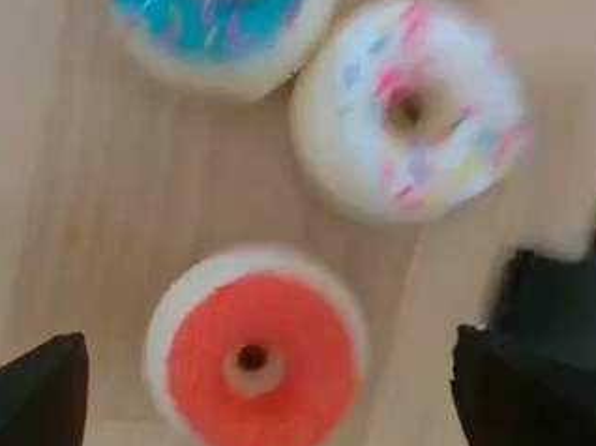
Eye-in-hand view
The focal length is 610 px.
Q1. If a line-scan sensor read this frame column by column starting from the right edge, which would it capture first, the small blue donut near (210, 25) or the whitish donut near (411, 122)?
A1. the whitish donut

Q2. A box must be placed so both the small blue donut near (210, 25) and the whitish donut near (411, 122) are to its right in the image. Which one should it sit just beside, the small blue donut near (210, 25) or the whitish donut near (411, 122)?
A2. the small blue donut

